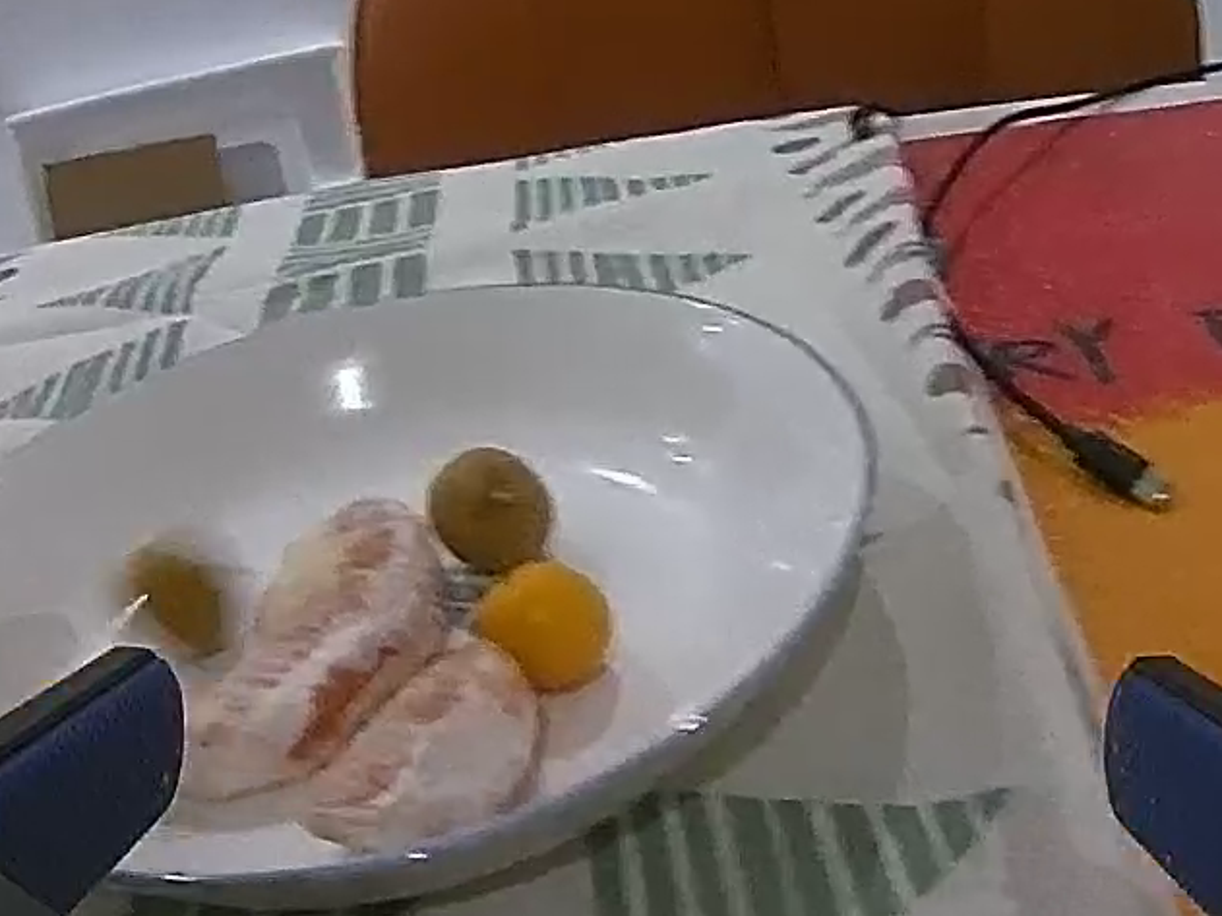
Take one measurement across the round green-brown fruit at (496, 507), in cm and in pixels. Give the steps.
Real size ≈ 2.6 cm
Opposite edges: (437, 533), (546, 486)
Size in the image = sqrt((546 - 437)^2 + (533 - 486)^2) = 119 px
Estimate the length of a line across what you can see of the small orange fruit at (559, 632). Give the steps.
Real size ≈ 2.7 cm
Opposite edges: (504, 573), (602, 678)
Size in the image = sqrt((602 - 504)^2 + (678 - 573)^2) = 144 px
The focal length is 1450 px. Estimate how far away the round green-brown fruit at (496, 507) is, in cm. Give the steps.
Depth = focal length * real size / size in the image = 1450 * 2.6 / 119 = 31.7 cm
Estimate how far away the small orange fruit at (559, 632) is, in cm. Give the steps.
Depth = focal length * real size / size in the image = 1450 * 2.7 / 144 = 27.2 cm
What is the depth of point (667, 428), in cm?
33.5
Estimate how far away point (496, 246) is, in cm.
50.9
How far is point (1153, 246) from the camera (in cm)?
44.1
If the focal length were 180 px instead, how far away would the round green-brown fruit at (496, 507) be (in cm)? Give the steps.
Depth = focal length * real size / size in the image = 180 * 2.6 / 119 = 3.9 cm
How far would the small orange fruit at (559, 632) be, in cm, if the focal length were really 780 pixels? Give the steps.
Depth = focal length * real size / size in the image = 780 * 2.7 / 144 = 14.6 cm
